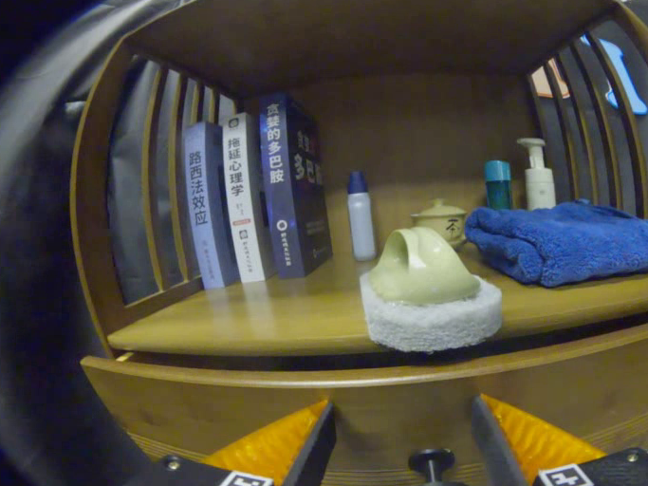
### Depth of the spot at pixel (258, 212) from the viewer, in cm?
About 39.0cm from the camera.

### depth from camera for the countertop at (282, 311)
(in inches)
About 9.8in.

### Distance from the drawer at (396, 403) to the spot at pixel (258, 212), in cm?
Roughly 31.7cm in a straight line.

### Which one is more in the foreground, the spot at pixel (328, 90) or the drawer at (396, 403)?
The drawer at (396, 403), by the look of it.

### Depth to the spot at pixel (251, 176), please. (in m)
0.383m from the camera.

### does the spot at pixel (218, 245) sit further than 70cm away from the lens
Nope.

